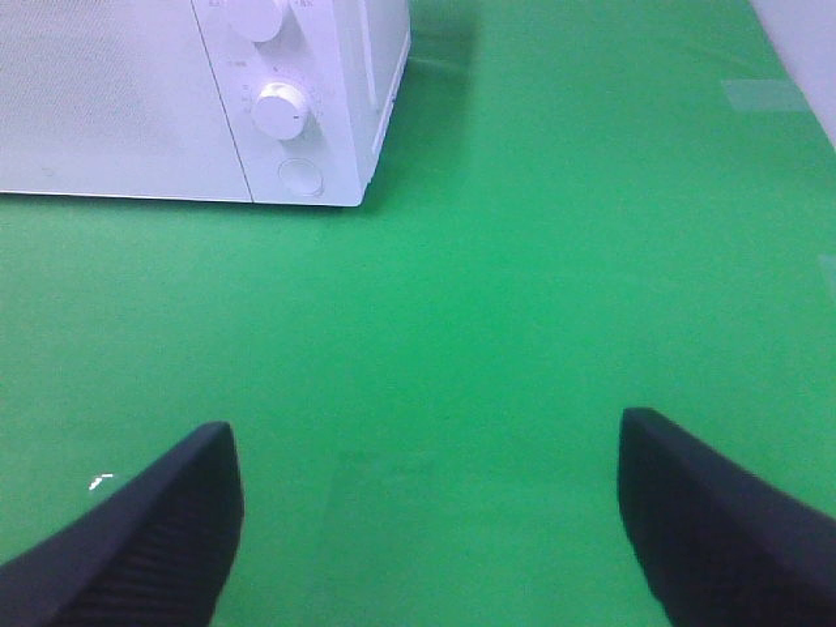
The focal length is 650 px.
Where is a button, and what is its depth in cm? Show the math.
Pixel: (302, 176)
Edges: (280, 177), (321, 177)
Size in the image = 321 - 280 = 41 px
Real size ≈ 3.4 cm
Depth = focal length × real size / size in the image = 650 × 3.4 / 41 = 53.9 cm
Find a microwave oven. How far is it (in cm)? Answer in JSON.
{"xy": [132, 106], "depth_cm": 48.8}
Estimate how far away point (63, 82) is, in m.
0.478
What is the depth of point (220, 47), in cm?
44.2
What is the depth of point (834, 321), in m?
0.475
